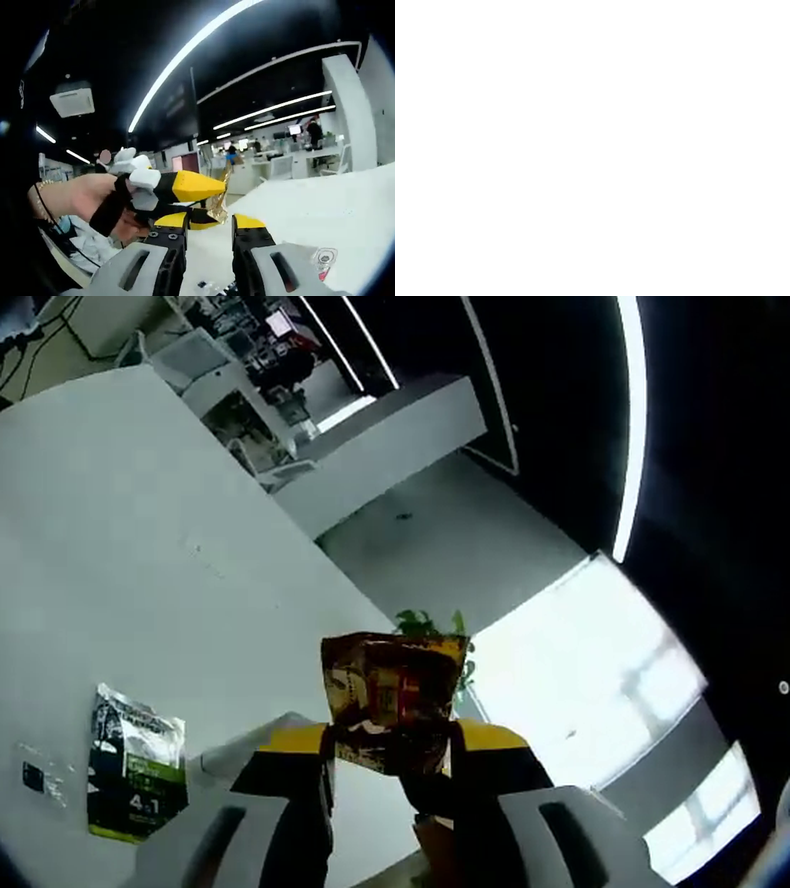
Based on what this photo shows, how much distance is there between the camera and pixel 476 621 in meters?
2.75

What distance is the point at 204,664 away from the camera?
0.36 m

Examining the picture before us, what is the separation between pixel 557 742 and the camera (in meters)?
1.93

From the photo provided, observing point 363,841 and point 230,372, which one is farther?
point 230,372

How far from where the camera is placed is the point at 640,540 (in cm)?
203.0

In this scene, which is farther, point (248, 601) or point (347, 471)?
point (347, 471)

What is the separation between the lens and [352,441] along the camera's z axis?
106.22 inches

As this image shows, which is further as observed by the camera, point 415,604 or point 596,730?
point 415,604

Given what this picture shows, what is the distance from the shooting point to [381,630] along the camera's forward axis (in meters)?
1.47

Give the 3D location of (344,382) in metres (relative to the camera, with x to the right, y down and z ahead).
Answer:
(-0.938, -3.919, 4.600)

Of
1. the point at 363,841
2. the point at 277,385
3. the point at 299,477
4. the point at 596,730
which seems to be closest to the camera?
the point at 363,841

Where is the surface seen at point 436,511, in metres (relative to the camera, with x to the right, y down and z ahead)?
(0.505, -0.986, 3.621)

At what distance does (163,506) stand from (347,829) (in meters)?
0.67

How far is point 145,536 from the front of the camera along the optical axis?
1.152 feet

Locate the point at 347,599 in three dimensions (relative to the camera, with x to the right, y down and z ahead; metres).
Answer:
(-0.197, 0.030, 1.235)

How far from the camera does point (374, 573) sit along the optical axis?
11.504 feet

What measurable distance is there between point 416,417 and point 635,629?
2.93 meters

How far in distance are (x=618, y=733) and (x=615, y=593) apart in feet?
4.19

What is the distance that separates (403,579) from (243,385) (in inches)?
99.26

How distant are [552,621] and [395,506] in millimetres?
2493

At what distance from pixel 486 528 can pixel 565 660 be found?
1674 millimetres

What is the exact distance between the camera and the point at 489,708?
2.33 meters

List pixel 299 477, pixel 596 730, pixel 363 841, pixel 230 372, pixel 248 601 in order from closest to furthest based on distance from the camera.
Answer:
1. pixel 363 841
2. pixel 248 601
3. pixel 230 372
4. pixel 596 730
5. pixel 299 477
